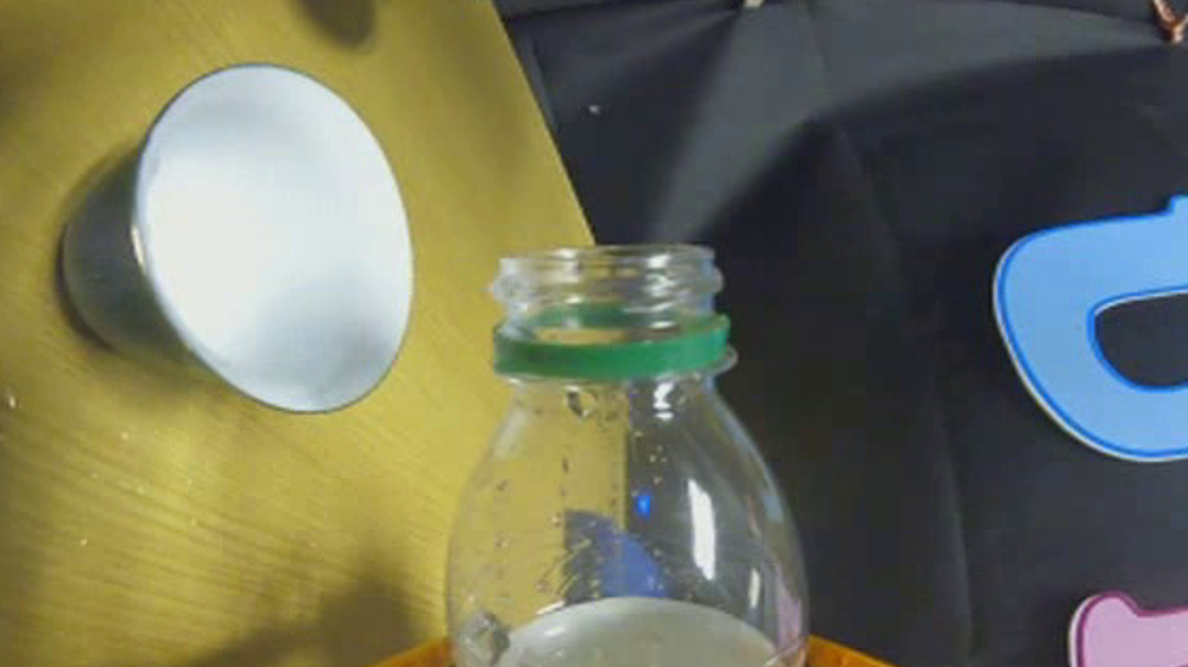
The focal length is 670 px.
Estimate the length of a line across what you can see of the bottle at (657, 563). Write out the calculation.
Actual size: about 5.4 cm
Edges: (447, 587), (796, 548)
Size in the image = sqrt((796 - 447)^2 + (587 - 548)^2) = 351 px
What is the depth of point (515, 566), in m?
0.091
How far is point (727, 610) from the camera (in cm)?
9.1
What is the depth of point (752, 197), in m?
0.560
